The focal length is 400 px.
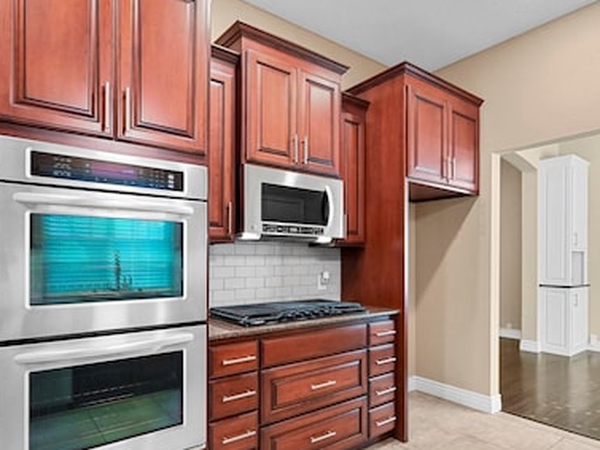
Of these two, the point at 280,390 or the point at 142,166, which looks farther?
the point at 280,390

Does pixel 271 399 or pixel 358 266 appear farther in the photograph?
pixel 358 266

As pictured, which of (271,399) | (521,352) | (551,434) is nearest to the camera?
(271,399)

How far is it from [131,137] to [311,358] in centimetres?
159

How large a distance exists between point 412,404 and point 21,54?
3740mm

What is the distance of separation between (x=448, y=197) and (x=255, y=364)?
8.45 feet

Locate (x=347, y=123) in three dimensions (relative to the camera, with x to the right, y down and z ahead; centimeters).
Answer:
(40, -80, 331)

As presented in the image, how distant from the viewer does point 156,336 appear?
6.21ft

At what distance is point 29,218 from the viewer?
5.52 feet

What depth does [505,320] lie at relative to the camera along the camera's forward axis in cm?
662

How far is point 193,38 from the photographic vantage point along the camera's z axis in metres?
2.15

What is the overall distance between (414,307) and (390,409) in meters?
1.42

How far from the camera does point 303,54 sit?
2869mm

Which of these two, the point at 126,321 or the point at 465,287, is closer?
the point at 126,321

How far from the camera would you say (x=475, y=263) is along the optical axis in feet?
11.8

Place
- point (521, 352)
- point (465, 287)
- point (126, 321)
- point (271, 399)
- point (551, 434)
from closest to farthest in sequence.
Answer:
point (126, 321)
point (271, 399)
point (551, 434)
point (465, 287)
point (521, 352)

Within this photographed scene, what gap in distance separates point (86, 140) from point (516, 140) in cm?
323

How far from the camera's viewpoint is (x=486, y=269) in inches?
139

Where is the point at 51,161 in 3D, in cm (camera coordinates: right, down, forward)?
(-98, -24, 176)

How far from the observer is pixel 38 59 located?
5.90 feet

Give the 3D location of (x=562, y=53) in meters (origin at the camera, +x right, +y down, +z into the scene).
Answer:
(2.11, -1.36, 3.18)

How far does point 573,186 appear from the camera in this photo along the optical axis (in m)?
5.35

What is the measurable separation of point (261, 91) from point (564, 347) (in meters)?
5.33
